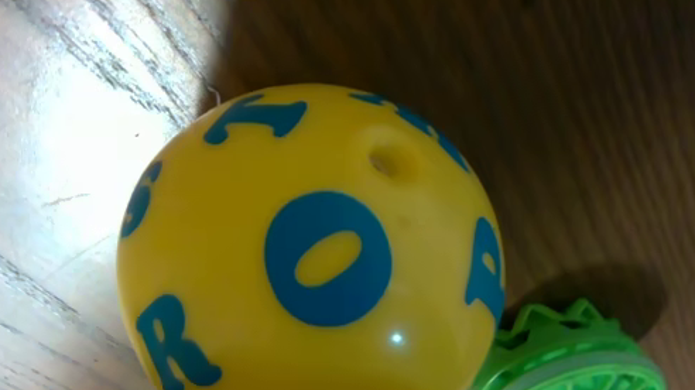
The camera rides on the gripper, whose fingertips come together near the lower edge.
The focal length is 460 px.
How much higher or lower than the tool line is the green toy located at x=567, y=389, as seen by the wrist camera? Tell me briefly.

Target offset 24 mm down.

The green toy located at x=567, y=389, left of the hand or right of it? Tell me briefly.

Easy: right.

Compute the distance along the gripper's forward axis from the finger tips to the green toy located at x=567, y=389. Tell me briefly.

The green toy located at x=567, y=389: 18 mm.

